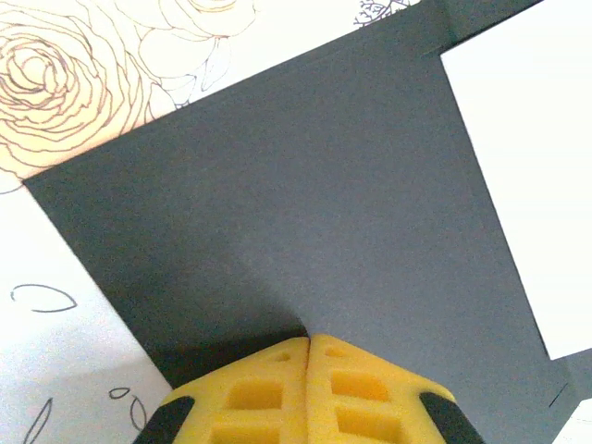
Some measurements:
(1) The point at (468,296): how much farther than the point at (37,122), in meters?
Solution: 0.052 m
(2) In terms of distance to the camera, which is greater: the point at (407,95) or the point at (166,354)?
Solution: the point at (407,95)
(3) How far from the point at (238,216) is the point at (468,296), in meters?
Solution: 0.084 m
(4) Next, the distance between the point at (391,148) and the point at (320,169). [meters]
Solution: 0.025 m
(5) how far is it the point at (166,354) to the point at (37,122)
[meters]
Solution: 0.054 m
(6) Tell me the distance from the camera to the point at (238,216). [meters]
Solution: 0.085 m
